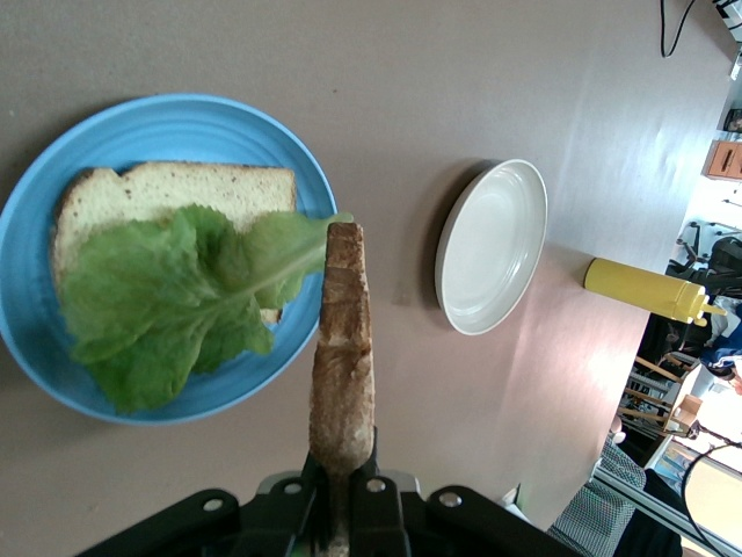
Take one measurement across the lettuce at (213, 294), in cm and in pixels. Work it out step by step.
Real size ≈ 9.8 cm
Edges: (190, 207), (231, 358)
Size in the image = √((231 − 190)² + (358 − 207)²) = 156 px
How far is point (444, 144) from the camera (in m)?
0.412
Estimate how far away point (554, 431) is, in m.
0.941
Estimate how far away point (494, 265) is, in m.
0.533
